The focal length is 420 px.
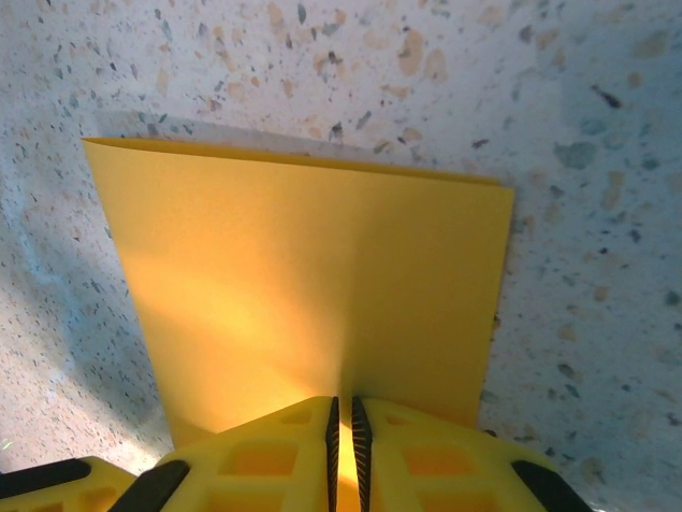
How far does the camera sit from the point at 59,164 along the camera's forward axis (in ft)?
0.388

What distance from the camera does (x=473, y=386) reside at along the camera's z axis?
0.074 m

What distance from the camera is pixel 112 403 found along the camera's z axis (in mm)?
165

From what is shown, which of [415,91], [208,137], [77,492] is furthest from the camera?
[77,492]

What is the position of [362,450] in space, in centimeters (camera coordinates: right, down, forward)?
(0.4, 3.7, 8.0)

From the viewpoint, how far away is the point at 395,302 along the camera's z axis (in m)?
0.075

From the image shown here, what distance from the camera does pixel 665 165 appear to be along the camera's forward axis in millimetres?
49

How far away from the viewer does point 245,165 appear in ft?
0.261

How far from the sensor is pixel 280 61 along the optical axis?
7.0cm

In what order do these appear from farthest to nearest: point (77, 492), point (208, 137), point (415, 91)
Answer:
point (77, 492), point (208, 137), point (415, 91)

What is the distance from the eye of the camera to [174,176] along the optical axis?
0.299ft

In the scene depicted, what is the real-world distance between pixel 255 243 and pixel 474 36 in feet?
0.178

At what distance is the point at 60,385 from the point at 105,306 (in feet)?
0.277

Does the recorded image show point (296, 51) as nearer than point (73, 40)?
Yes

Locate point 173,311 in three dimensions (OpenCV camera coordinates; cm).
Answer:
(-4.5, 1.5, 11.3)

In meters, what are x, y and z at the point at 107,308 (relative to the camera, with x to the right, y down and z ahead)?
(-0.076, 0.017, 0.136)

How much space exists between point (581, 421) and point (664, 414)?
11 mm

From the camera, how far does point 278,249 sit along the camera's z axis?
0.275 feet

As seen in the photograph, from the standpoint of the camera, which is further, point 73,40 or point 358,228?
point 73,40

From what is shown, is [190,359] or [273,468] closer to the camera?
[273,468]

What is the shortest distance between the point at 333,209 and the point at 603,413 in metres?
0.054

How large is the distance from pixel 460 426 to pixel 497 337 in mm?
18
